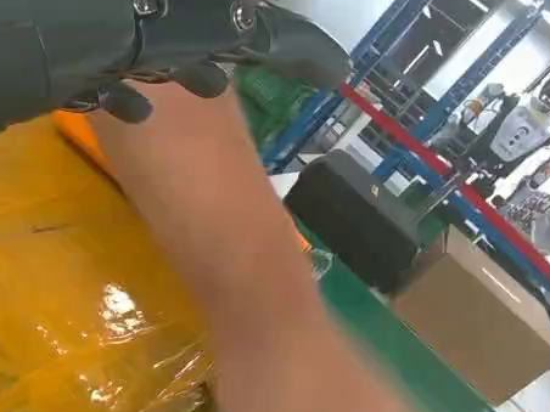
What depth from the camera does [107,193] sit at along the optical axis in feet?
1.63

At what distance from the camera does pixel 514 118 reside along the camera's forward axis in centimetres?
333.1

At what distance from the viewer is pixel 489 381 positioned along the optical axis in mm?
790

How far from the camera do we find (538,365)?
2.515 feet

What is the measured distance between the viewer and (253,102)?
113.22 inches

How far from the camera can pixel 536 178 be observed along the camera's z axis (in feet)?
11.54
